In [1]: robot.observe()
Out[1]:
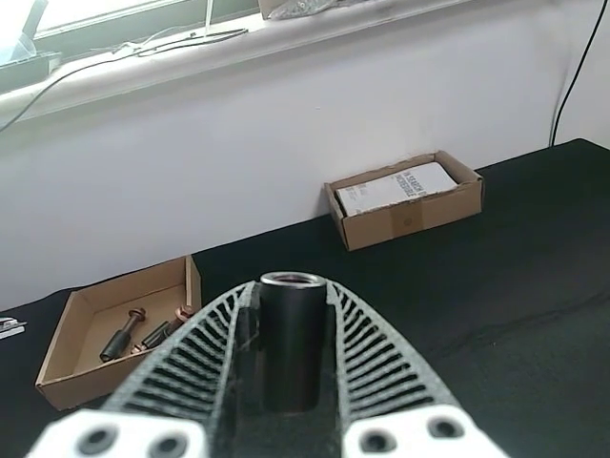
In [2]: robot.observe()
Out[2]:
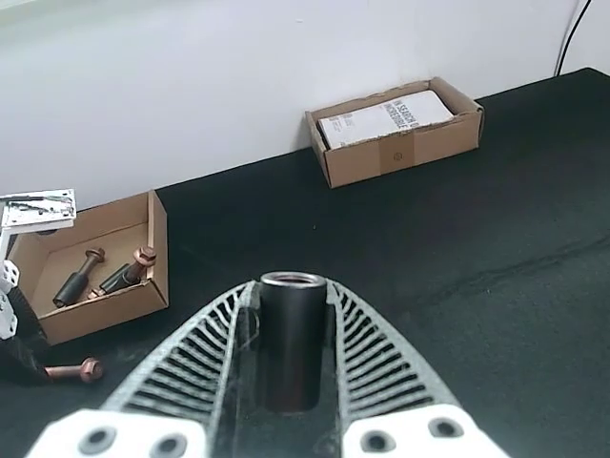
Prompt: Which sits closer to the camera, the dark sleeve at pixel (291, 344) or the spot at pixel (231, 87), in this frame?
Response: The dark sleeve at pixel (291, 344)

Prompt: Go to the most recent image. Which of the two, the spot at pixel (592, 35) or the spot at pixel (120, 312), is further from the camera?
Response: The spot at pixel (592, 35)

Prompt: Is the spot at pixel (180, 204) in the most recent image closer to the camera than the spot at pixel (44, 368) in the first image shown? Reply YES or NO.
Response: NO

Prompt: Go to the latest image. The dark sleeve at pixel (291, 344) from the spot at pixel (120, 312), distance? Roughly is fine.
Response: 314 mm

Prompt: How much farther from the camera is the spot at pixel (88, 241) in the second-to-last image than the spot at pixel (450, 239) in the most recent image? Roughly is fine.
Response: 176 mm

